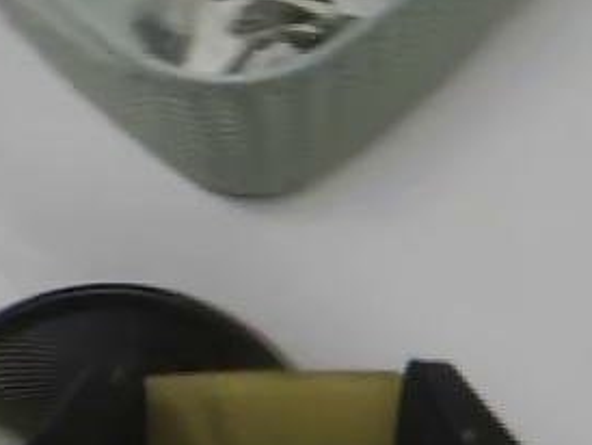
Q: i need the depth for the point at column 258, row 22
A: 28.0cm
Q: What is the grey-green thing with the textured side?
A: It is an open container, like a bin or basket, with some things inside.
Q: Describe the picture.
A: A blurry close-up of a pale surface shows part of a grey-green container with things inside, a dark rounded object, and a yellowish block-like shape at the bottom edge.
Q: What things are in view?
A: A grey-green container with some contents, a black rounded object, and a yellowish item between dark gripper-like parts.
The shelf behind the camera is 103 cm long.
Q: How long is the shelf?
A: 103 cm
